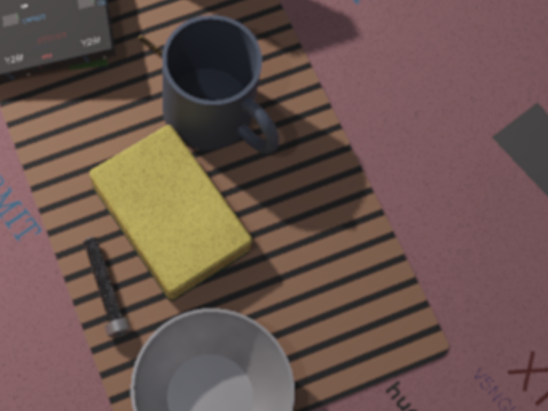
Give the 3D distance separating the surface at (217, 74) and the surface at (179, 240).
about 0.156 meters
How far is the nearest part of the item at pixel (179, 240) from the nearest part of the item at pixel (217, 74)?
about 0.004 meters
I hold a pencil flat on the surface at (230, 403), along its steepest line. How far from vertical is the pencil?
about 90 deg
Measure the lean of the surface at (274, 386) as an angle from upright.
about 33 deg
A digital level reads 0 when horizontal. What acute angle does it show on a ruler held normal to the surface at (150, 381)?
about 34 deg
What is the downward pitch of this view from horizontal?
about 70 deg
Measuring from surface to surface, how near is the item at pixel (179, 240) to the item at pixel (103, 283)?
about 0.020 meters
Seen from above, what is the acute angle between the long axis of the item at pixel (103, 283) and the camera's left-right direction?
about 70 deg
